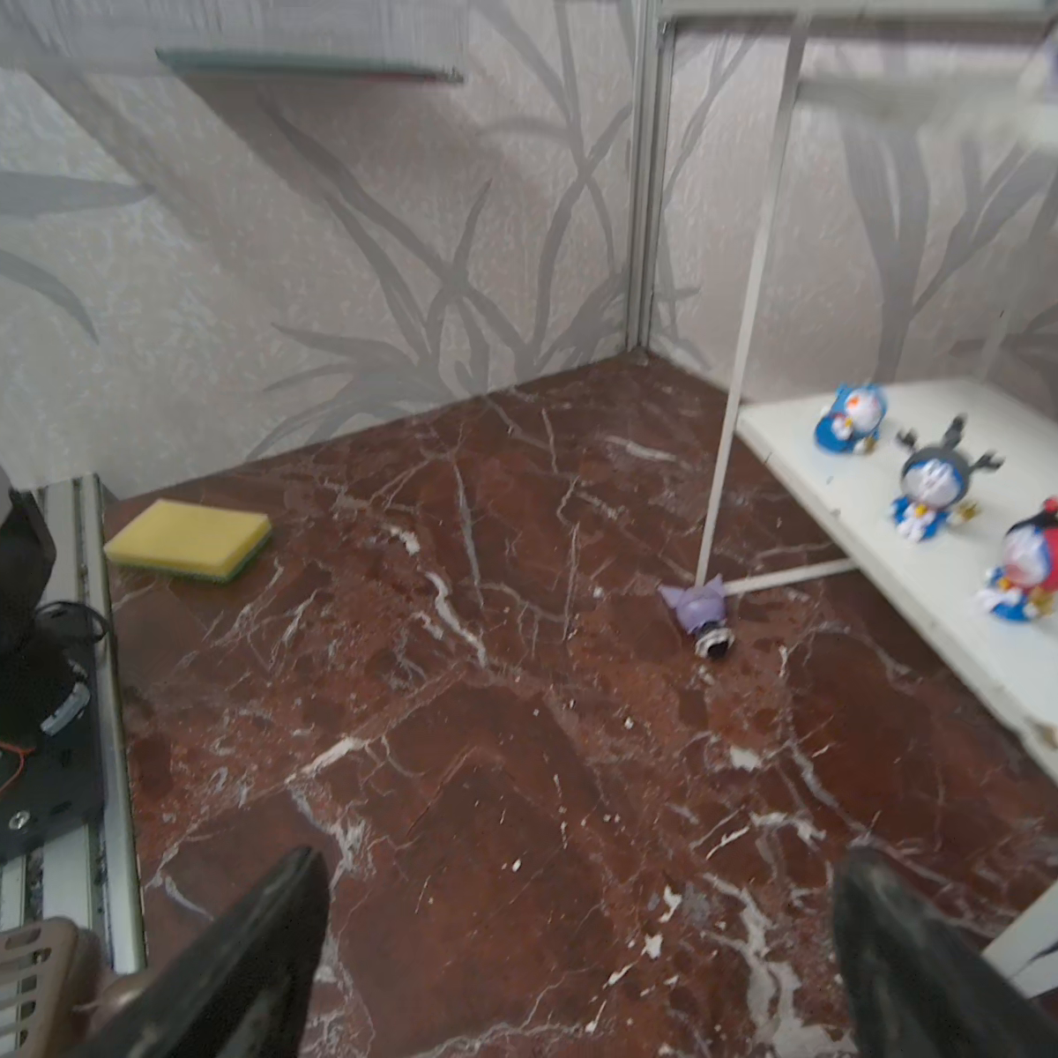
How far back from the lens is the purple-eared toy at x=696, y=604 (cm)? 45.8 centimetres.
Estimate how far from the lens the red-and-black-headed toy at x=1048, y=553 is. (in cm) 23.7 centimetres.
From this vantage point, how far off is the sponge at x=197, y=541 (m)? 0.522 metres.
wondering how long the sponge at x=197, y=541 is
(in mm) 125 millimetres.
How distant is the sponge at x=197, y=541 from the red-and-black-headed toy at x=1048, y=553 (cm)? 59.1 centimetres.
